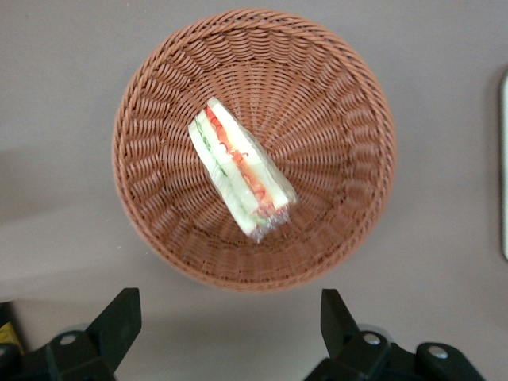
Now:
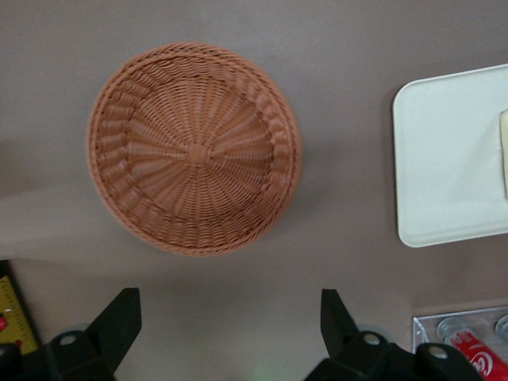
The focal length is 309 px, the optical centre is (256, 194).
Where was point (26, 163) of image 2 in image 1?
[34, 180]
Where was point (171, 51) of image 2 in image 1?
[226, 22]
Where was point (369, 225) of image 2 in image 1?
[466, 244]
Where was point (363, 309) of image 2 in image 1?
hidden
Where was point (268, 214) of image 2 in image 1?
[348, 235]
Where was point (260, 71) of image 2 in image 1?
[345, 43]
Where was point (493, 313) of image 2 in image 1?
out of view
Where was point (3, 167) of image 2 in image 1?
[5, 186]
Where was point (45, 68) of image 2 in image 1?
[58, 58]
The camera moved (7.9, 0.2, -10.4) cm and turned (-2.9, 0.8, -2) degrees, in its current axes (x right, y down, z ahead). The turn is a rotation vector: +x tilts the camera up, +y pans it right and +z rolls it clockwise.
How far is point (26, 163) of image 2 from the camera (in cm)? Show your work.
Match in image 1: (34, 180)
Lens distortion: small
Corrected for the turn = (34, 180) rotated by (2.9, -0.8, 2) degrees = (27, 156)
Shift in y = 156 - 163 = -7 px, too small to triangulate
Depth ≈ 47.7 cm
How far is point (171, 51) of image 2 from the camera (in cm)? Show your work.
Match in image 1: (226, 22)
Lens distortion: small
Corrected for the turn = (226, 22) rotated by (2.9, -0.8, 2) degrees = (227, 0)
Shift in x = 227 - 171 = 56 px
Pixels from centre = 227 - 256 = -29 px
Depth = (focal length * move right - pixels from centre * move ahead) / shift = (309 * 7.9 - (-29) * (-10.4)) / 56 = (2441.1 - 301.6) / 56 = 2139.5 / 56 = 38.2 cm
